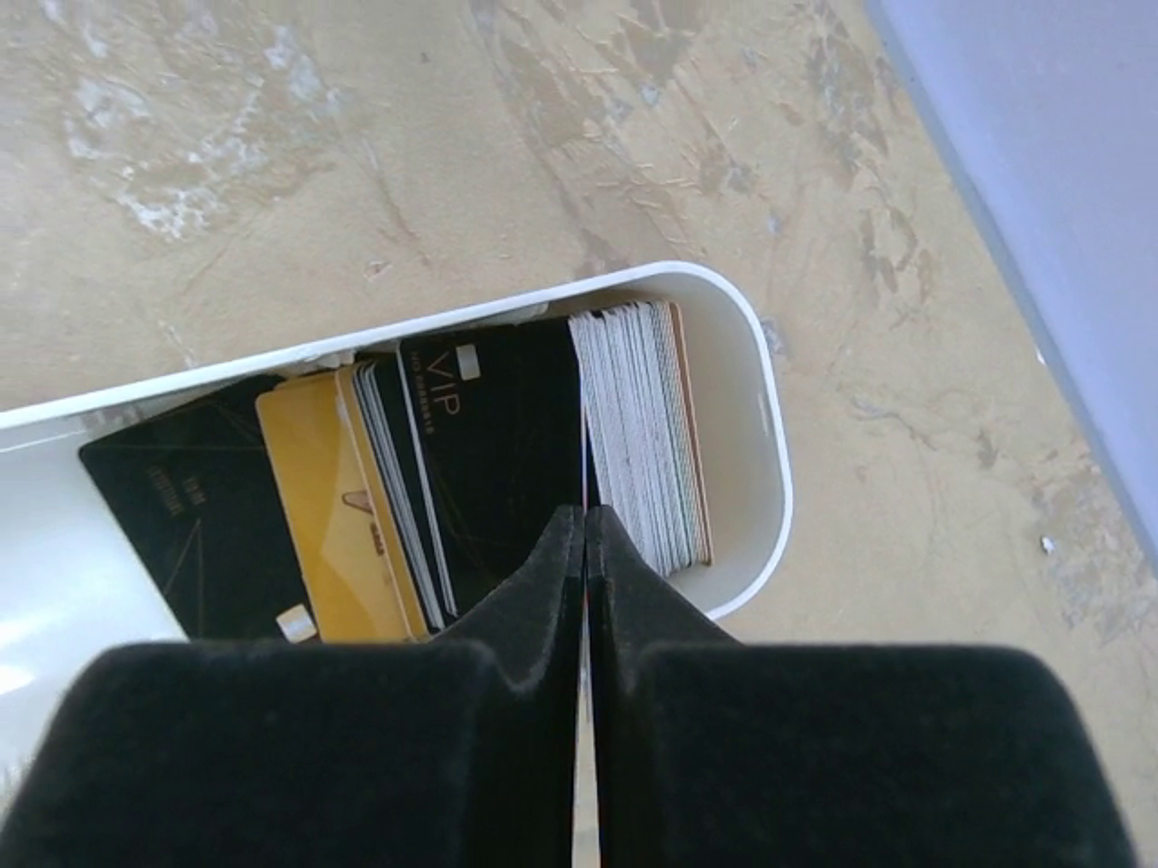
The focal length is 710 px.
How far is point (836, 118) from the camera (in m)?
0.319
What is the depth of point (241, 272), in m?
0.216
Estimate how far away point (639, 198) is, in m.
0.276
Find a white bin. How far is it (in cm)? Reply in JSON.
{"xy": [78, 595], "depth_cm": 20.0}
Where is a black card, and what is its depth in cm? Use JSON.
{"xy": [493, 389], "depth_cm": 21.9}
